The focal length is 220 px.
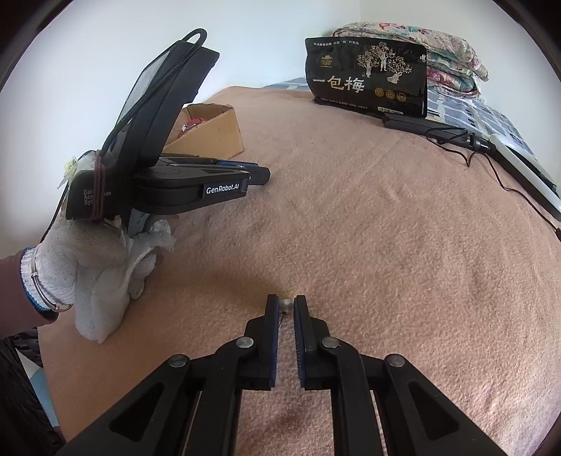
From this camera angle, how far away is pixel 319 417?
0.09 metres

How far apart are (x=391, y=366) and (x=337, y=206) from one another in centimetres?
14.3

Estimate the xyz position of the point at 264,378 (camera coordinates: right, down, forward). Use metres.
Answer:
(-0.006, 0.047, 0.065)

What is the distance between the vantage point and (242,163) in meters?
0.19

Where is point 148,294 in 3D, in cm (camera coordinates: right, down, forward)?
(-11.1, 4.2, 15.1)

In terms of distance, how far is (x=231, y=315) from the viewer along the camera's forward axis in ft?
0.44

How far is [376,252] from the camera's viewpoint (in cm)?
14.9

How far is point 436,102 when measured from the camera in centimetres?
45.7

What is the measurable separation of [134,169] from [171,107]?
1.50 inches

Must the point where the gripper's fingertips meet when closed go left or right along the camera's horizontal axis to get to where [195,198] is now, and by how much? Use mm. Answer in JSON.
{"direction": "left", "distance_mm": 48}

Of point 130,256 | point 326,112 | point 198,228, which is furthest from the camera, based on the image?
point 326,112

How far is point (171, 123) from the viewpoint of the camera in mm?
92

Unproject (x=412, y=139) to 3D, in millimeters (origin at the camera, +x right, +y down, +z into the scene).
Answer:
(197, -158, 255)

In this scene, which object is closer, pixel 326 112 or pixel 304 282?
pixel 304 282

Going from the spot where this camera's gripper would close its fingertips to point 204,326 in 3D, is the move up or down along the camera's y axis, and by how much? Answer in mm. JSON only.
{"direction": "down", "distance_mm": 19}

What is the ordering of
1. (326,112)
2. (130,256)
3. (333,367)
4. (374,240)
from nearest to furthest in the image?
(333,367) < (130,256) < (374,240) < (326,112)

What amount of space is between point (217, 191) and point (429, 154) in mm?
277

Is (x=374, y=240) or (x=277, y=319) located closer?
(x=277, y=319)

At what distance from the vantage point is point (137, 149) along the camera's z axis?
84 millimetres

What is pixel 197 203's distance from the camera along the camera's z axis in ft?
0.37

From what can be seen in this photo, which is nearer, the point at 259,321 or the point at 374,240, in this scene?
the point at 259,321

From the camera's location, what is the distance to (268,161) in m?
0.24

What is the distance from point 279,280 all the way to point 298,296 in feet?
0.09

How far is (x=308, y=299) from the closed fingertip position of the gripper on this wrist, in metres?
0.02

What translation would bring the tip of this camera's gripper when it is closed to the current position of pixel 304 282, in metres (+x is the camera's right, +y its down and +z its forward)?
(0.014, -0.010, 0.013)

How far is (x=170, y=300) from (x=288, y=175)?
6.48 inches

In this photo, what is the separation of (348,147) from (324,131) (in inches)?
2.30
